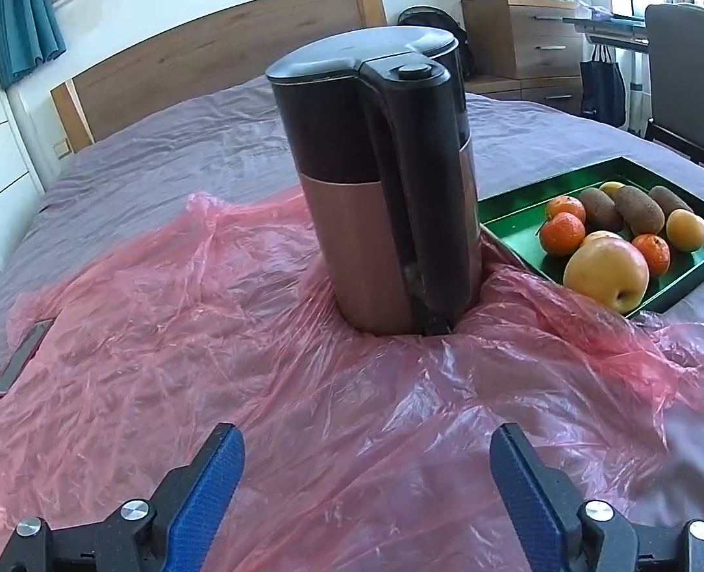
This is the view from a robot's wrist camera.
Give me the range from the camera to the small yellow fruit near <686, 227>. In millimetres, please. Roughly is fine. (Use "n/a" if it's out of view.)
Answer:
That's 309 mm.
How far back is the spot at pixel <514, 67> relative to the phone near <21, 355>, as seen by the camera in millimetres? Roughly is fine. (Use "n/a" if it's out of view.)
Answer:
That's about 1081 mm.
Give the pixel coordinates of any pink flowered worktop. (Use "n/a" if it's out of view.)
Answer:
n/a
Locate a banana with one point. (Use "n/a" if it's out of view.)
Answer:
n/a
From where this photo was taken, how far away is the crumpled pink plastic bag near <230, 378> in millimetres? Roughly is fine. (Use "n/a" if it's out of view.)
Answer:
It's about 317 mm away.
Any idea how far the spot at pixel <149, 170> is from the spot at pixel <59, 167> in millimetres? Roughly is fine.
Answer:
My estimate is 1026 mm.
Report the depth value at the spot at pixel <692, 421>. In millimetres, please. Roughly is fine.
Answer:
The camera is 182 mm from the spot at pixel <692, 421>.
